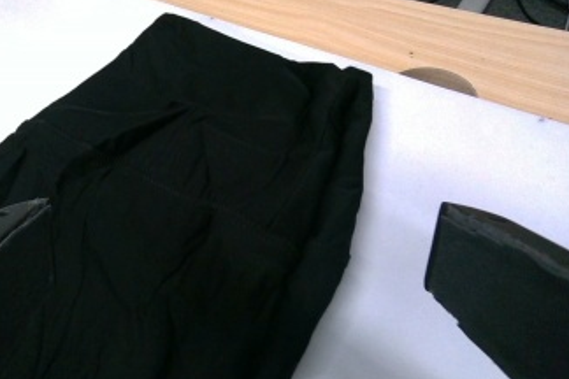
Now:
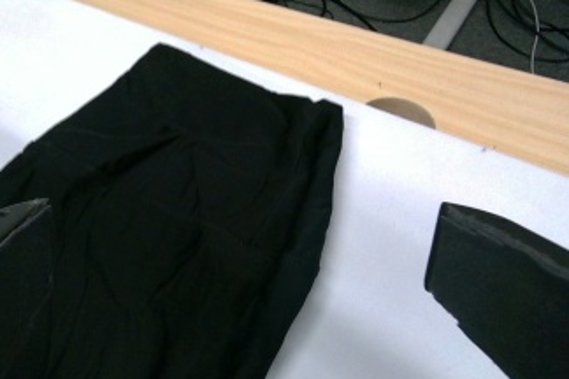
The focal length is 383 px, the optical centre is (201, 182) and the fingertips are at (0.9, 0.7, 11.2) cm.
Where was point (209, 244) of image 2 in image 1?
[221, 230]
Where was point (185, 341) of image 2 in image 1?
[194, 341]
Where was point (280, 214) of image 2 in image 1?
[303, 195]
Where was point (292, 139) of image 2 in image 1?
[315, 111]
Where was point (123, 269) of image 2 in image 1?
[124, 259]
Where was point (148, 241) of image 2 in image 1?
[152, 227]
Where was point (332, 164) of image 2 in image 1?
[362, 139]
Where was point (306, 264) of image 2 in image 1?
[334, 251]
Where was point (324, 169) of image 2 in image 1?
[352, 144]
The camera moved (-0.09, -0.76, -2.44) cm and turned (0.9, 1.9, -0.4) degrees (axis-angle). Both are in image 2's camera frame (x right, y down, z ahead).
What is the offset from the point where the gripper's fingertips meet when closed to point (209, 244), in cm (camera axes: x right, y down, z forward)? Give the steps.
Match in image 1: (221, 230)
Lens distortion: small
Corrected for the turn = (221, 230) rotated by (-0.9, -1.9, 0.4) degrees = (208, 236)
Shift in y = 236 - 244 = -8 px, too small to triangulate
Depth by eye: about 17.8 cm
Right of the camera = (x - centre x) * depth / focal length = (209 - 201) * 17.8 / 383 = 0.4 cm
Down from the camera = (y - centre y) * depth / focal length = (244 - 182) * 17.8 / 383 = 2.9 cm
From the fingertips = (right, down, depth) - fingertips = (0.4, 2.9, 17.8) - (0.9, 0.7, 11.2) = (-0.5, 2.2, 6.6) cm
Would closing now pinch that exact spot? no
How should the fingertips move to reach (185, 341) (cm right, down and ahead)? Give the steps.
Match in image 1: (194, 341)
Lens distortion: small
Corrected for the turn = (194, 341) rotated by (-0.9, -1.9, 0.4) degrees = (180, 348)
Shift in y = 348 - 341 = 7 px, too small to triangulate
Depth by eye: about 16.4 cm
Right of the camera = (x - centre x) * depth / focal length = (185 - 201) * 16.4 / 383 = -0.7 cm
Down from the camera = (y - centre y) * depth / focal length = (341 - 182) * 16.4 / 383 = 6.8 cm
From the fingertips = (right, down, depth) - fingertips = (-0.7, 6.8, 16.4) - (0.9, 0.7, 11.2) = (-1.6, 6.1, 5.2) cm
Would closing now pinch that exact spot? no
